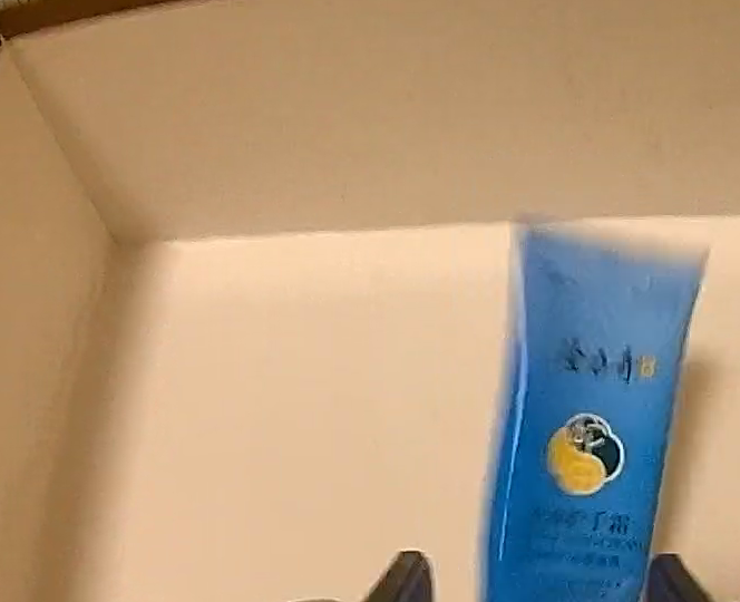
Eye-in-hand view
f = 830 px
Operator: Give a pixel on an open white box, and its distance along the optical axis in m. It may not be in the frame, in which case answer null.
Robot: column 522, row 106, 0.248 m
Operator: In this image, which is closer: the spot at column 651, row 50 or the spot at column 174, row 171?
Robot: The spot at column 651, row 50
